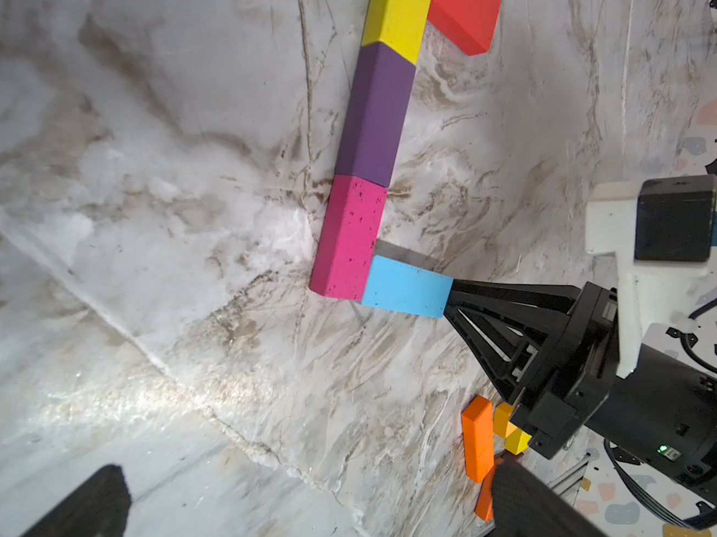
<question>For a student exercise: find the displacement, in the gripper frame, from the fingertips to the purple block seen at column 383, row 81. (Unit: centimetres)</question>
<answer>Right 3.7 centimeters, then up 8.5 centimeters, then forward 14.2 centimeters</answer>
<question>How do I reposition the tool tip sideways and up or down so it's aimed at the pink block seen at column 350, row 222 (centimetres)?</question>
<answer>Right 2.2 centimeters, then up 2.3 centimeters</answer>
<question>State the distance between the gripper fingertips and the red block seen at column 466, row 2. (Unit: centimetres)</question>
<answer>23.9 centimeters</answer>
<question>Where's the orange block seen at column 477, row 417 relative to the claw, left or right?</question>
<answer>Right</answer>
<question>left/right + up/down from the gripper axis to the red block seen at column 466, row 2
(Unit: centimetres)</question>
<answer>Right 8.9 centimeters, then up 12.2 centimeters</answer>
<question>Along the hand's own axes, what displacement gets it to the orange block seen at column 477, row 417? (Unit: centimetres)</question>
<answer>Right 15.4 centimeters, then down 17.5 centimeters, then forward 18.1 centimeters</answer>
